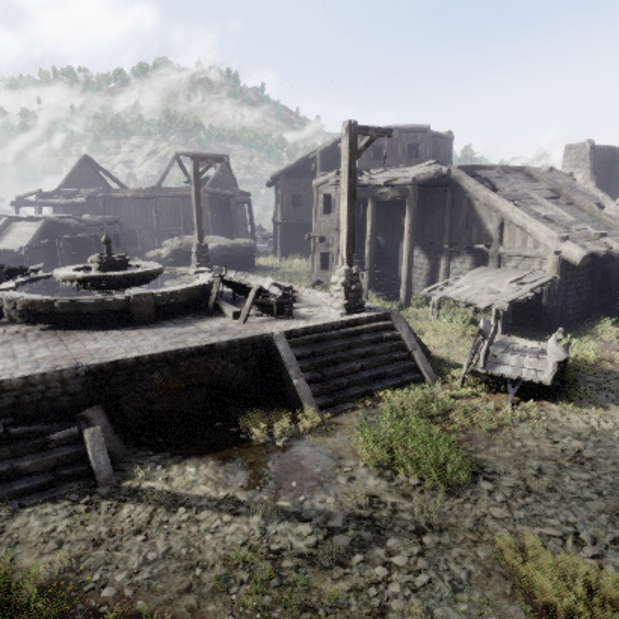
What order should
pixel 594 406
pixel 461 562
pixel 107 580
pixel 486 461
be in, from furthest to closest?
pixel 594 406
pixel 486 461
pixel 461 562
pixel 107 580

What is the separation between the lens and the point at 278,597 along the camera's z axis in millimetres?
5450

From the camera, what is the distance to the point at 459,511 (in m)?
7.16

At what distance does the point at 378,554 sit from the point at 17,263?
30697 millimetres

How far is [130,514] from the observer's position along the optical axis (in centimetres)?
693

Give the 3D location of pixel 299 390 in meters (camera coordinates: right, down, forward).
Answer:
(-0.23, 1.77, 10.34)

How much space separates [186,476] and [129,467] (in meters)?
1.08

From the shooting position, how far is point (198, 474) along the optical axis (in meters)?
8.02

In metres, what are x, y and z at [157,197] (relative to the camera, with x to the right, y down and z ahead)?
(-12.55, -9.11, 40.07)

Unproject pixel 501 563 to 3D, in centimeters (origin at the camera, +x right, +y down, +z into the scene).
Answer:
(243, 323, 598)

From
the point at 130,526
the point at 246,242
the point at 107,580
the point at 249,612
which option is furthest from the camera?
the point at 246,242

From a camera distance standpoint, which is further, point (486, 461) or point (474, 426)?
point (474, 426)

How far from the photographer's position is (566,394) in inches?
452

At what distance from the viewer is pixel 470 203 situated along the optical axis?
66.4 feet

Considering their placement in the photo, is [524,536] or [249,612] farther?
[524,536]

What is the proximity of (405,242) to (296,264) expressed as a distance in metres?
14.8

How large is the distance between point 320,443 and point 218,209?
115 ft

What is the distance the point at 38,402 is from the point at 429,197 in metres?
18.0

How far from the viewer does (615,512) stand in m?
7.19

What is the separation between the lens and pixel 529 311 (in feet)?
60.5

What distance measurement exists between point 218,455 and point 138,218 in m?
36.0

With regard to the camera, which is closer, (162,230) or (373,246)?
(373,246)

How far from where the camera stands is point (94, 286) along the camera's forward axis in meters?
13.1
